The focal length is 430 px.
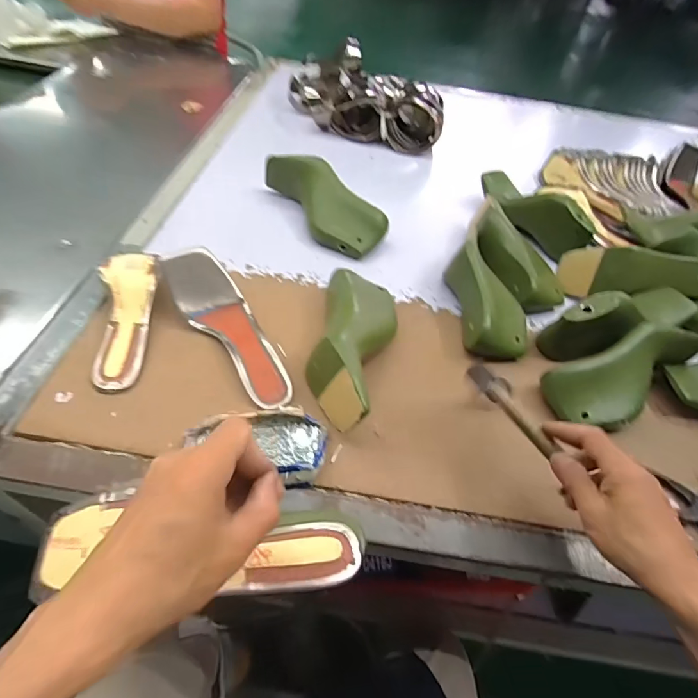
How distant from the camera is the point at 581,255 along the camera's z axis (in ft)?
2.05

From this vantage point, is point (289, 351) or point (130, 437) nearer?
point (130, 437)

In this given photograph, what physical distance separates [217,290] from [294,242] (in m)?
0.18

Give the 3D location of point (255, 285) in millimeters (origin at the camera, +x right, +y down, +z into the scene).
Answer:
(-128, -88, 586)

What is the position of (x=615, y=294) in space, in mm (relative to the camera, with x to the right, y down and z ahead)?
(324, -66, 519)

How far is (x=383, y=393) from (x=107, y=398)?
0.30 meters

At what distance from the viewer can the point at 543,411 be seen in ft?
1.64

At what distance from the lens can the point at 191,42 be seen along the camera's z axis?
1.23 m

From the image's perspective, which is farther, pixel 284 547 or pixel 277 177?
pixel 277 177

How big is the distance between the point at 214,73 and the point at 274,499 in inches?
56.47

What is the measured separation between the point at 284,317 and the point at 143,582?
15.11 inches

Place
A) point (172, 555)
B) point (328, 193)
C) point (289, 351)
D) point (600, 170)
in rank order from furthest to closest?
point (600, 170) > point (328, 193) > point (289, 351) > point (172, 555)

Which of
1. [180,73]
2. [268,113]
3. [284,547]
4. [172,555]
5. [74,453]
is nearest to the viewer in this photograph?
[172,555]

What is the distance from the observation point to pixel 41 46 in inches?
40.84

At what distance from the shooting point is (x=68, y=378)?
46.0 centimetres

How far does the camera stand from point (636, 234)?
73.7cm

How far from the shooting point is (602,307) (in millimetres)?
508

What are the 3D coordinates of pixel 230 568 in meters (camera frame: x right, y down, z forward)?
(-0.063, 0.116, 0.225)

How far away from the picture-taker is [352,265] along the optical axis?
636 mm

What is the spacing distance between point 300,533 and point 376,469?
132 millimetres

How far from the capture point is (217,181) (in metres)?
0.74

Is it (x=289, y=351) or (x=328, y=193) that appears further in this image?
(x=328, y=193)

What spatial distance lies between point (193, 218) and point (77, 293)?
20.4 cm
